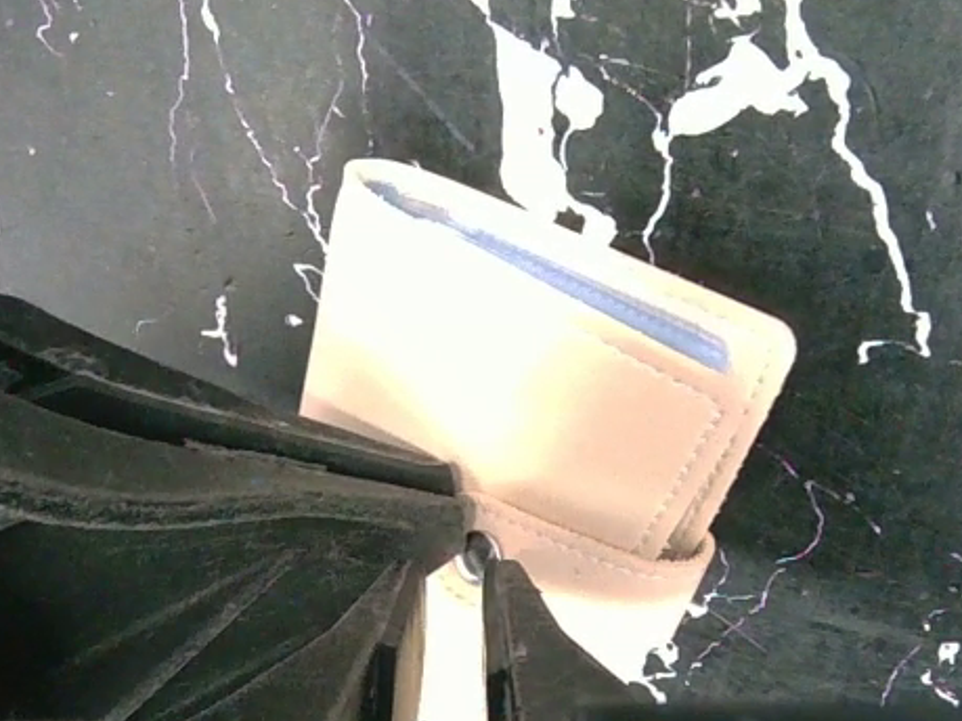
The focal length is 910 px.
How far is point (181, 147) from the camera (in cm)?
17.2
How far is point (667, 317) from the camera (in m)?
0.139
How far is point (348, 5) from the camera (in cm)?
14.4
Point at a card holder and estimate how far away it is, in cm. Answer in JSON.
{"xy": [516, 353], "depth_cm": 14.6}
